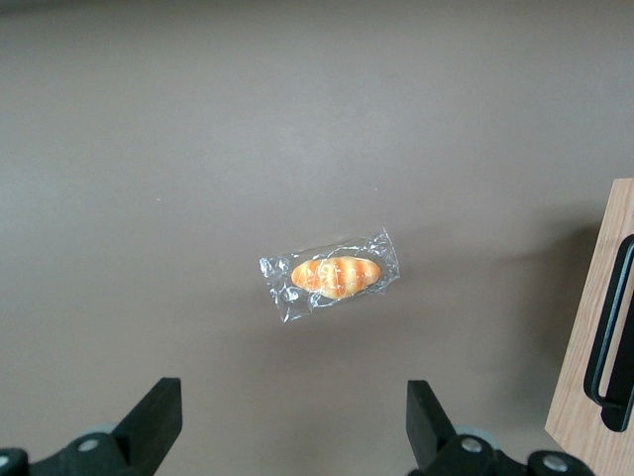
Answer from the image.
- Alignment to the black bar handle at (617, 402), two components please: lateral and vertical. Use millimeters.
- 293 mm right and 128 mm down.
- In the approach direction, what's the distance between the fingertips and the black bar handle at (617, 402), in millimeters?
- 176 mm.
